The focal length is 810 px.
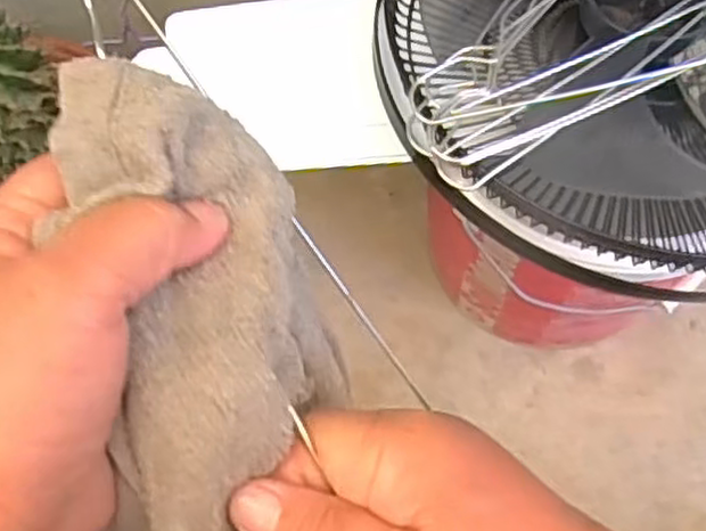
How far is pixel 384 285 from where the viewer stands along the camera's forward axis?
818 mm

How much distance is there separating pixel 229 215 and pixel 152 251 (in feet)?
0.117

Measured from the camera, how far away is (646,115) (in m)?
0.457

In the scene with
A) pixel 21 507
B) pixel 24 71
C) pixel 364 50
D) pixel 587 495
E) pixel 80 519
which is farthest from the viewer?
pixel 587 495

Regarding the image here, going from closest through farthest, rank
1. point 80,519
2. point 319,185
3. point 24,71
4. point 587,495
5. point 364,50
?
point 80,519, point 364,50, point 24,71, point 587,495, point 319,185

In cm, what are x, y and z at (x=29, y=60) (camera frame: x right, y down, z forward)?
(-25.8, -16.3, 62.4)

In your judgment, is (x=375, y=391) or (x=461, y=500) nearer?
(x=461, y=500)

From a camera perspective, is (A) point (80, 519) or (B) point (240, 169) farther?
(B) point (240, 169)

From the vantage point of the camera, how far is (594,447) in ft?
2.385

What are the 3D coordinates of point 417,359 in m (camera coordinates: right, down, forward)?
(0.059, 0.084, 0.753)

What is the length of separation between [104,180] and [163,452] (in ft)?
0.248

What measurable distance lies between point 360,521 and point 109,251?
0.324ft

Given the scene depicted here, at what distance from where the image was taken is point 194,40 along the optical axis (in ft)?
1.858

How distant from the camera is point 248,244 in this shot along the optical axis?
23.4cm

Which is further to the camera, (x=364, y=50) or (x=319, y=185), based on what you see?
(x=319, y=185)

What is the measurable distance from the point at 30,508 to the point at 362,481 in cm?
8.8

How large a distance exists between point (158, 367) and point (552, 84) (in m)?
0.309

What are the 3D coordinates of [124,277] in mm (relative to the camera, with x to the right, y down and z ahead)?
(-56, 2, 199)

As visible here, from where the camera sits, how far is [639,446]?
0.723 metres

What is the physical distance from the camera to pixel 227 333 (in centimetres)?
21.8

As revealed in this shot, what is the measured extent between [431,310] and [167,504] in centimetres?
58.0

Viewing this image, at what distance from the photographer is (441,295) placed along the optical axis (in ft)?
2.613

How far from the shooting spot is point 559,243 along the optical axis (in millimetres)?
453
